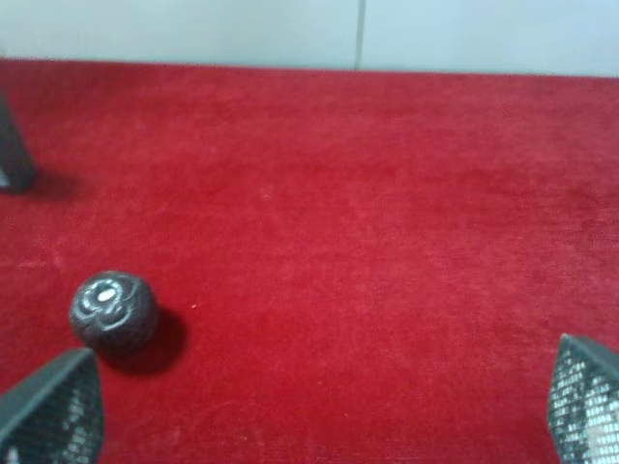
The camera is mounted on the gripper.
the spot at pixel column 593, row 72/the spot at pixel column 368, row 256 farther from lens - the spot at pixel column 593, row 72
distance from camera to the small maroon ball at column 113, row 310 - 15.7 in
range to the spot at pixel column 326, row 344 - 17.1 in
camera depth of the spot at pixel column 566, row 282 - 18.4 in
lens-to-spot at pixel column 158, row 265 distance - 19.0 in
